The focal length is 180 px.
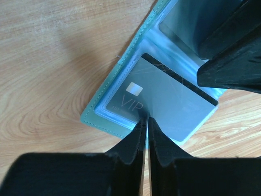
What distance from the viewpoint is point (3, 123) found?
140 mm

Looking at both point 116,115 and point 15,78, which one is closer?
point 15,78

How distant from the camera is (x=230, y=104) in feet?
0.583

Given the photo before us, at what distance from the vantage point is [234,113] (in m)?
0.185

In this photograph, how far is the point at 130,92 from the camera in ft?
0.457

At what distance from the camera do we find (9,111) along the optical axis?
0.136 m

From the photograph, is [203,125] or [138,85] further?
[203,125]

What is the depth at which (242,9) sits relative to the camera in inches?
3.89

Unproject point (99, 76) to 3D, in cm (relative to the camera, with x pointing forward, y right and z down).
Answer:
(13.6, -2.3, -1.6)

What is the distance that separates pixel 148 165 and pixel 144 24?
0.092 m

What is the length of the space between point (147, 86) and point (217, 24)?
71 mm

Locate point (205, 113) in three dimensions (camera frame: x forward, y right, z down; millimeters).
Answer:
(155, 69, 14)

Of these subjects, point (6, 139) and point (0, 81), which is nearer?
point (0, 81)

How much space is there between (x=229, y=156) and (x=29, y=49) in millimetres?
249

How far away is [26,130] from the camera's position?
0.146 metres

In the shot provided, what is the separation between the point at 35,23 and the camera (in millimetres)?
112
